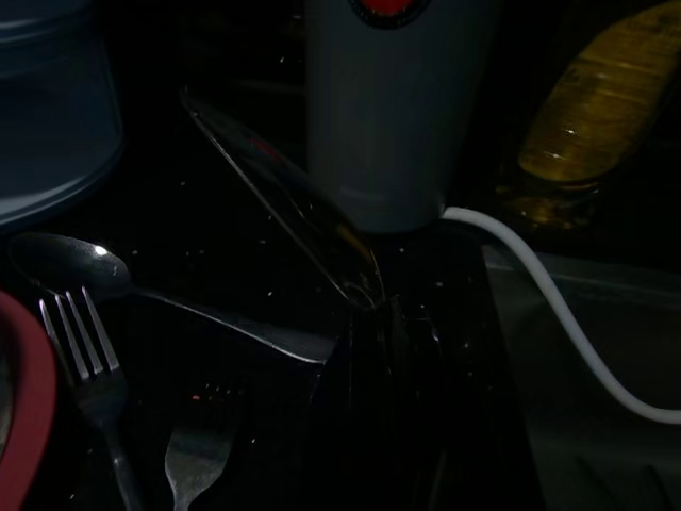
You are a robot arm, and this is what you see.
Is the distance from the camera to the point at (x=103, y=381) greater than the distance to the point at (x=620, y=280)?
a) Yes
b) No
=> b
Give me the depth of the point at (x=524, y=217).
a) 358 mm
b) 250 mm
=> a
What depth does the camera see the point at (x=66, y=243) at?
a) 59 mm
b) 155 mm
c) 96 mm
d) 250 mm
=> d
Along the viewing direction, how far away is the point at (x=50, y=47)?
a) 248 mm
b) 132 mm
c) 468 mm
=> a
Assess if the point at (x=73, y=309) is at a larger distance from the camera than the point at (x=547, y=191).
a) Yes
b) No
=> b
